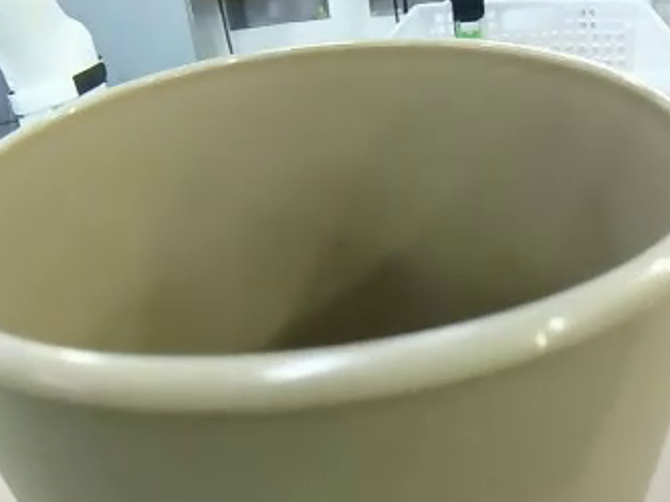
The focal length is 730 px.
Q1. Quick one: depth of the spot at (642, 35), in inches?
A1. Depth: 21.5 inches.

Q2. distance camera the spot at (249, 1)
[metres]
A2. 3.819 metres, roughly.

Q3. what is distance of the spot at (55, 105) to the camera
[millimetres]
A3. Roughly 741 millimetres from the viewpoint.

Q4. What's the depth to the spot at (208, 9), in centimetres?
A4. Maybe 379.3 centimetres.

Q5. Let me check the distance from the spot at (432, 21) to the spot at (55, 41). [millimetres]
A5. Roughly 396 millimetres.

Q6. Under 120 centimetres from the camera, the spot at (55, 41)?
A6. Yes

